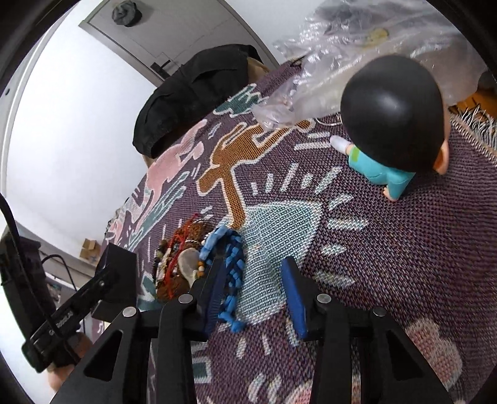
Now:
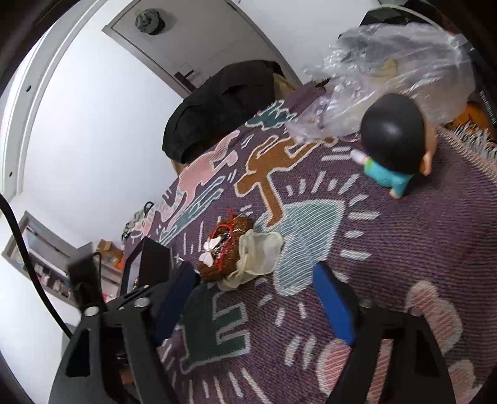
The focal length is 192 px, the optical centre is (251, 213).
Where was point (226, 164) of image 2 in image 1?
[192, 157]
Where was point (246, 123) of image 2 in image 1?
[214, 111]
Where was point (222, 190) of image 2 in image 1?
[185, 187]
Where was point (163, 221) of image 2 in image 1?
[133, 222]
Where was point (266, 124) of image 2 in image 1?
[235, 110]
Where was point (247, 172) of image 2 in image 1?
[211, 166]
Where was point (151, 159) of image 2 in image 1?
[129, 154]
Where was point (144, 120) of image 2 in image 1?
[121, 114]
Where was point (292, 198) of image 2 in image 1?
[256, 198]
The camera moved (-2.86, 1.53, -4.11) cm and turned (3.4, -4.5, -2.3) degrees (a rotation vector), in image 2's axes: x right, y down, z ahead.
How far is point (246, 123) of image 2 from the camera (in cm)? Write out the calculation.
Same point in image 1: (214, 111)
Lens distortion: too large to triangulate
Estimated depth: about 40.9 cm
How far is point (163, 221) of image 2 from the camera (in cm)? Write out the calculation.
Same point in image 1: (133, 222)
Lens distortion: too large to triangulate
Estimated depth: about 47.3 cm
